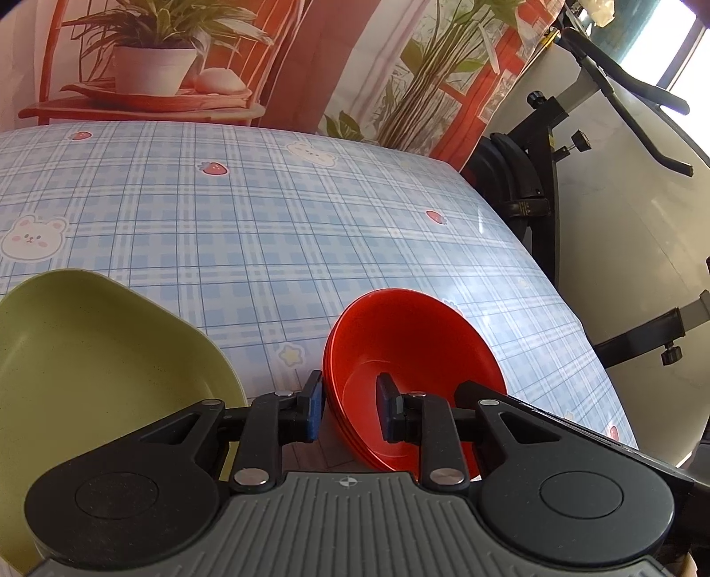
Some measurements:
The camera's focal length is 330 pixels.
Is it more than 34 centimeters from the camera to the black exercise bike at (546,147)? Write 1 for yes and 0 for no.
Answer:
1
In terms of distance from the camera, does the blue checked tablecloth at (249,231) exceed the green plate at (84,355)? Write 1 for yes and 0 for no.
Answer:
1
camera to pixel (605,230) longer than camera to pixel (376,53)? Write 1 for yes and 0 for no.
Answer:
1
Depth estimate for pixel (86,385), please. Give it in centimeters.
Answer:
Roughly 12.9 centimeters from the viewpoint.
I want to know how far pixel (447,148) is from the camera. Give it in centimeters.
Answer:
The depth is 69.8 centimeters.
